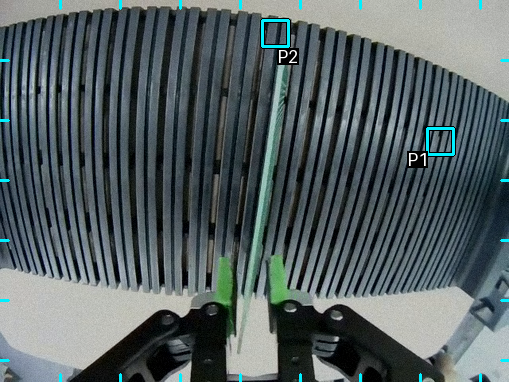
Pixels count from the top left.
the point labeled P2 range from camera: 13 centimeters.
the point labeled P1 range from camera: 16 centimeters.
